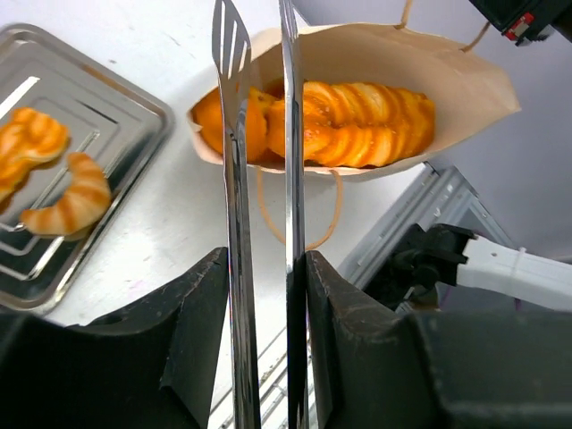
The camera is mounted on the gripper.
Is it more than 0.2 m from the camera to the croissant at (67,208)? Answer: Yep
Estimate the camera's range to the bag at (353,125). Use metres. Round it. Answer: 0.38 m
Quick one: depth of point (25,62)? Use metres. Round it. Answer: 0.48 m
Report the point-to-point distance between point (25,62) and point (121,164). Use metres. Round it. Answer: 0.19 m
